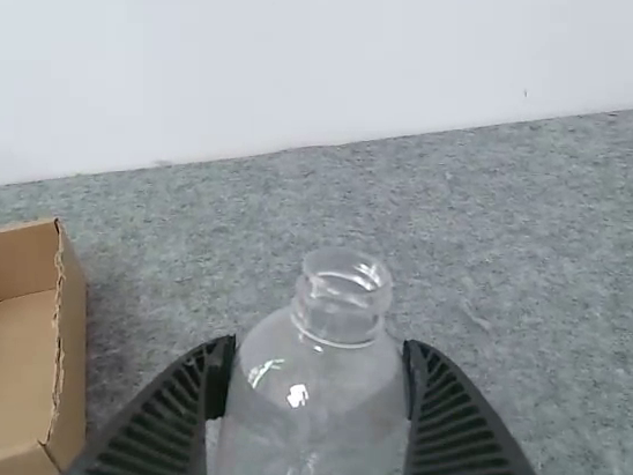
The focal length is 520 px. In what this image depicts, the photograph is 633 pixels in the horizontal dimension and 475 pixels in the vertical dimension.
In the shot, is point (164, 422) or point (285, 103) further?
point (285, 103)

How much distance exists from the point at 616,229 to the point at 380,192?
0.578 ft

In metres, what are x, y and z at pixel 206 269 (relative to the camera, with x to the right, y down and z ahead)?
(-0.077, 0.023, 0.362)

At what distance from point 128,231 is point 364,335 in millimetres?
314

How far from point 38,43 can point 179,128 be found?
11.8 centimetres

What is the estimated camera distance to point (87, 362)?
1.006 feet

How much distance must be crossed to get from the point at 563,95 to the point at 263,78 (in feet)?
0.95

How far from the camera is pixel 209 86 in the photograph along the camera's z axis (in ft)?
1.42

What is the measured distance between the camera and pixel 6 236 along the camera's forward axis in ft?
1.02

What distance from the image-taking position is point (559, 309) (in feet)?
1.07

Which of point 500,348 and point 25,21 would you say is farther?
point 25,21

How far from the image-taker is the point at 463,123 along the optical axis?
1.646 feet

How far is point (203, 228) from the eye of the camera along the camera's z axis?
0.40 metres

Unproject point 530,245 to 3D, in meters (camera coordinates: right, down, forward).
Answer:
(0.153, 0.006, 0.372)

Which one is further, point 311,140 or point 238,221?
point 311,140

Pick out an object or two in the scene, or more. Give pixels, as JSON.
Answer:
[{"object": "clear uncapped bottle", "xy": [317, 414]}]

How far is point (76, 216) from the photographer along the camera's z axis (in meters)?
0.41

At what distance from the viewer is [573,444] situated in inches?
10.18
